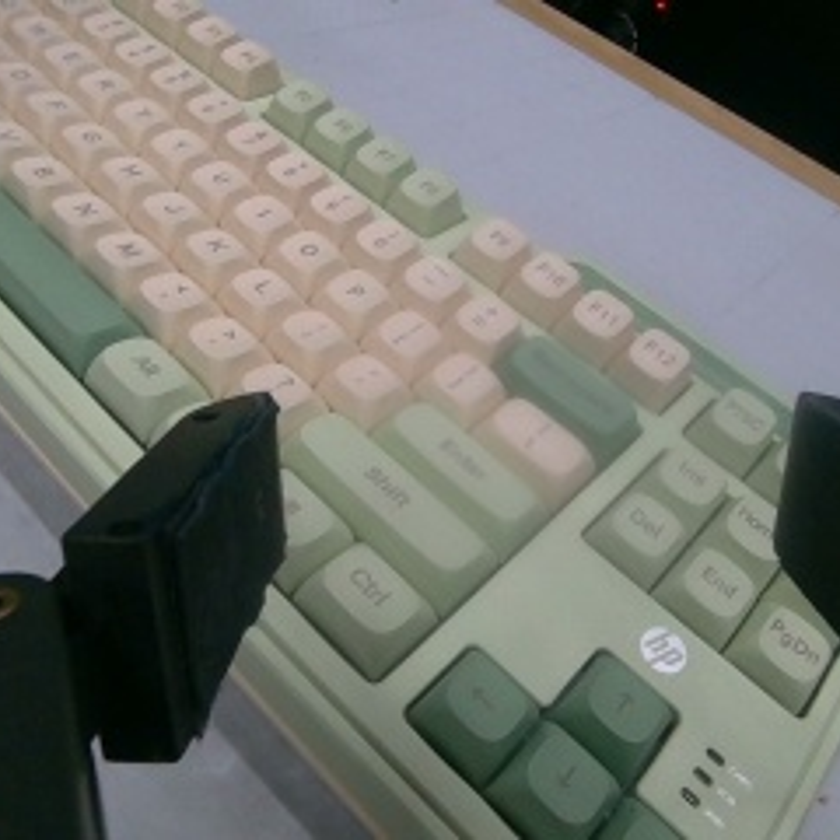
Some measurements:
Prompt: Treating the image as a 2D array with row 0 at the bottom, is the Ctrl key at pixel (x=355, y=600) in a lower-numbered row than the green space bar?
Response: yes

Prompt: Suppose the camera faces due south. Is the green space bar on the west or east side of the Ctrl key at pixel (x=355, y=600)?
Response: east

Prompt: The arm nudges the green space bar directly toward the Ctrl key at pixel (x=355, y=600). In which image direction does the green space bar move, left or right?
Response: right

